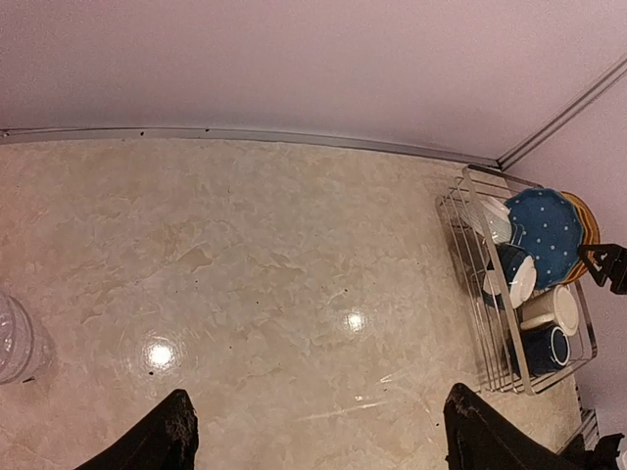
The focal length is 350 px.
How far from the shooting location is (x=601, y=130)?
2.009ft

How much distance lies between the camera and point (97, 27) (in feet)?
0.98

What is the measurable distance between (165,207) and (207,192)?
63 mm

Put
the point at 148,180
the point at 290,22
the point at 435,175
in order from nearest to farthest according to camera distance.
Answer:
1. the point at 290,22
2. the point at 148,180
3. the point at 435,175

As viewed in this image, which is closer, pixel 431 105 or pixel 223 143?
pixel 223 143

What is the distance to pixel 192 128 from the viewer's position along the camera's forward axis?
507 mm

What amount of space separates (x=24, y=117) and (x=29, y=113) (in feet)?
0.04

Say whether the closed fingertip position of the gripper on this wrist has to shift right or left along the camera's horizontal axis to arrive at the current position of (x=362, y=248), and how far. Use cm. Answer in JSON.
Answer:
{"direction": "right", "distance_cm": 7.2}

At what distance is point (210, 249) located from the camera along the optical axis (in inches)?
16.66

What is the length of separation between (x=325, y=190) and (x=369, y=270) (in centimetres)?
14.2

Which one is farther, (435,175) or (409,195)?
(435,175)

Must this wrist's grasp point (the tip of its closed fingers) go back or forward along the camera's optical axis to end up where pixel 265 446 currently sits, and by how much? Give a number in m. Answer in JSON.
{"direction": "forward", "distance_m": 0.249}

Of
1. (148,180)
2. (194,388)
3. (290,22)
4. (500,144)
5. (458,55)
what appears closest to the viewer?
(194,388)

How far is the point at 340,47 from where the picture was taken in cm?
43.5

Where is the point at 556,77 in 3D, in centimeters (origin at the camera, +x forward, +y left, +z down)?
(56.0, -51.8, -33.8)

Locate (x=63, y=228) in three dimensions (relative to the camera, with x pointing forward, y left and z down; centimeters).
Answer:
(35.0, 31.1, -0.9)

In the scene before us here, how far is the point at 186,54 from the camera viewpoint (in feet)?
1.26

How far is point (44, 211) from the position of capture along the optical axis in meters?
0.35

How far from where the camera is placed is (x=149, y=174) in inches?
16.96

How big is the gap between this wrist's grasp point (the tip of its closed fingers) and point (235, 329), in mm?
320

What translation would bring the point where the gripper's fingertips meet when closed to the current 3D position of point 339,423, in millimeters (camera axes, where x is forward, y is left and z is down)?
(295, -30, 184)

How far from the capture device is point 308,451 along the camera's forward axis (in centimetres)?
35.8

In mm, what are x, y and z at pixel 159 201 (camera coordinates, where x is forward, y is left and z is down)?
(421, 203, -45)

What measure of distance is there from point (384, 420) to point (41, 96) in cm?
65.0

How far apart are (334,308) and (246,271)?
12.7 cm

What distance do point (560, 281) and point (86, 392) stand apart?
74.8cm
